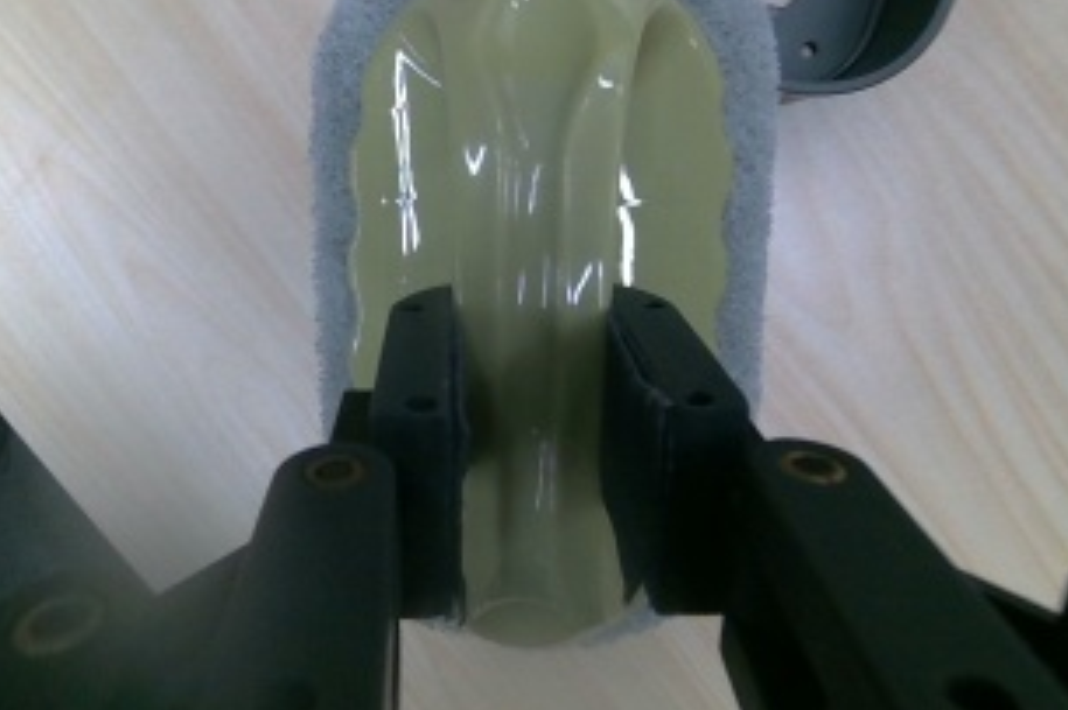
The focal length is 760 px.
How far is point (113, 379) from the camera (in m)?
0.250
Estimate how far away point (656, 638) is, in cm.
25.7
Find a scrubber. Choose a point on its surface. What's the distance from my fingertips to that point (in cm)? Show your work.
Where the fingertips would meet: at (517, 362), depth ≈ 11.2 cm
Scrubber: at (548, 64), depth ≈ 9.6 cm
Forward = object depth - fingertip depth = 9.6 - 11.2 = -1.6 cm
Right of the fingertips ≈ 0.3 cm
Down from the fingertips ≈ -3.9 cm
Total distance = √(forward² + right² + down²) = √((-1.6)² + 0.3² + (-3.9)²) = 4.2 cm
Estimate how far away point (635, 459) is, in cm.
8.5
